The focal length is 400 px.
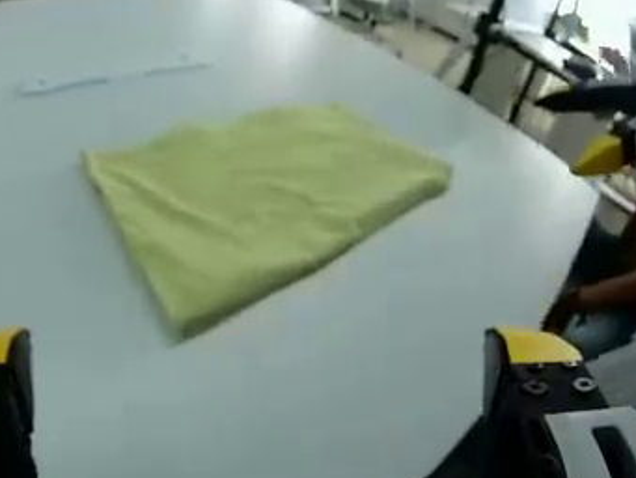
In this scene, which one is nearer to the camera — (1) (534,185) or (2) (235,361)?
(2) (235,361)

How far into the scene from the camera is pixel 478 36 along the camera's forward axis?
84.5cm

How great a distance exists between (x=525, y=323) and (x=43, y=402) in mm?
387

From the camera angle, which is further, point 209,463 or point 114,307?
point 114,307

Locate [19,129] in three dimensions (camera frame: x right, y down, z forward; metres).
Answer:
(-0.330, -0.110, 0.338)

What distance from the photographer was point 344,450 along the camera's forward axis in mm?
226

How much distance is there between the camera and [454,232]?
404 millimetres

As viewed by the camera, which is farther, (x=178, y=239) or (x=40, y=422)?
(x=178, y=239)

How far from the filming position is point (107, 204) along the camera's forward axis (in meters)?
0.31

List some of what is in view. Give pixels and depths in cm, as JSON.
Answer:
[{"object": "yellow garment", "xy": [260, 204], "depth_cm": 35.6}]

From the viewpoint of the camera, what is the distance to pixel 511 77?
200.9cm

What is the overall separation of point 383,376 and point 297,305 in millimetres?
83

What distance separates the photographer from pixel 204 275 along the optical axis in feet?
0.94

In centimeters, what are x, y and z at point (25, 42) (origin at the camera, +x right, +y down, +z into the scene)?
(-50.1, -32.5, 48.3)

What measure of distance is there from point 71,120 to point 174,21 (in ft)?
1.39

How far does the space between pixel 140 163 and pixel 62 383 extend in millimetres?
227

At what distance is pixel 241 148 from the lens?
0.41 m

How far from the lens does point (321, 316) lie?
0.963 ft
